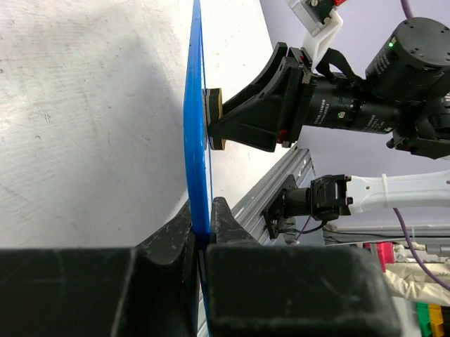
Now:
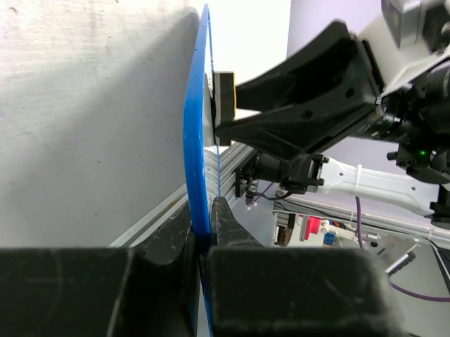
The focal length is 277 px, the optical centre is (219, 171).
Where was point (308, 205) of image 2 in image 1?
[362, 231]
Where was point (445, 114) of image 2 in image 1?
moved
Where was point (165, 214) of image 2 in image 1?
hidden
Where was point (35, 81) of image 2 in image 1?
[58, 179]
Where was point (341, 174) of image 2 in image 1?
[367, 187]
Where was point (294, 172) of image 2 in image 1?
[321, 198]
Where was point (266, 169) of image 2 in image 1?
[294, 205]
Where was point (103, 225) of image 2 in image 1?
hidden
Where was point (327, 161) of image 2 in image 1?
[350, 179]
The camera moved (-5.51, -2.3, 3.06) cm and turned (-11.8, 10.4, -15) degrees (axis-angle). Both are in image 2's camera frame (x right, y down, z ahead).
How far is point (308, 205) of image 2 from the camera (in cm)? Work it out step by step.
Same point in image 1: (362, 231)
Lens distortion: small
Without the rotation = (362, 231) rotated by (11.8, -10.4, 15) degrees = (289, 197)
Disparity in x = 289 - 308 = -19 px
Pixels from centre = 289 - 219 = 70 px
Depth = (focal length × move right - pixels from centre × move ahead) / disparity = (277 × (-5.51) - 70 × 3.06) / (-19) = (-1526.27 - 214.2) / (-19) = -1740.47 / (-19) = 91.6 cm
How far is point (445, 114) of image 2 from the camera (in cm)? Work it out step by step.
Same point in image 1: it moved, so can't triangulate
Estimated depth ≈ 21.8 cm
